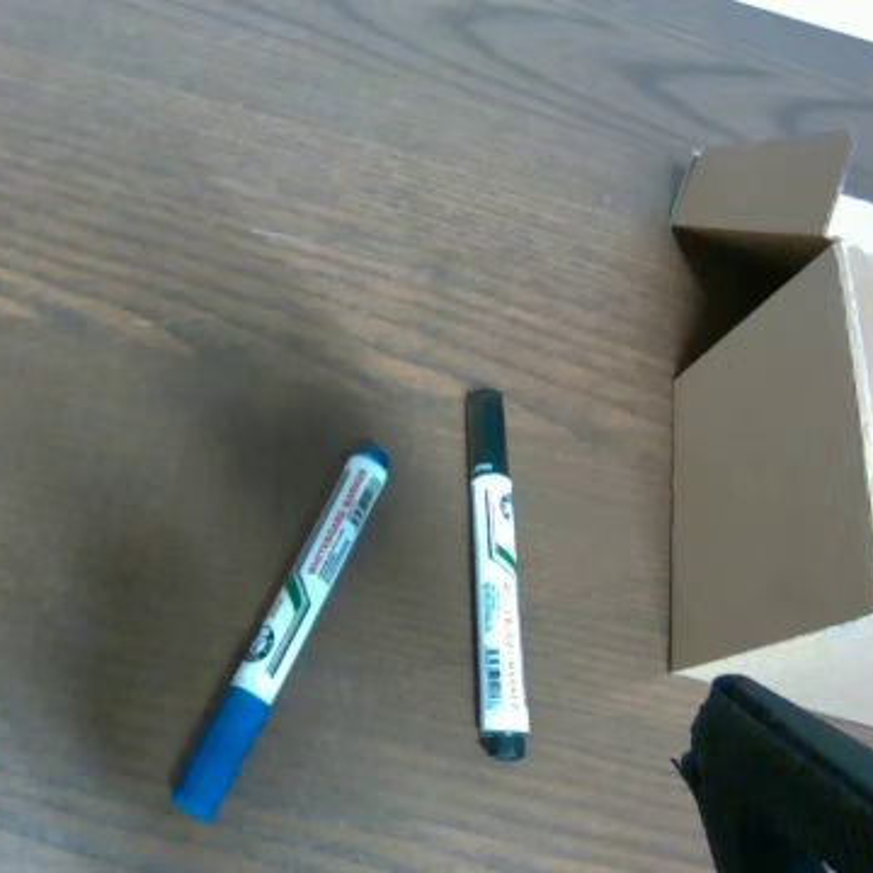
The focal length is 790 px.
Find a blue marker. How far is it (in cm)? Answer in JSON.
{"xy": [236, 726], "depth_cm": 24.7}
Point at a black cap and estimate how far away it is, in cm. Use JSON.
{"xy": [483, 401], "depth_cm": 32.1}
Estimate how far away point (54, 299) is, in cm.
31.5
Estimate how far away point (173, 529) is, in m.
0.283
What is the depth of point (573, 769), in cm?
27.4
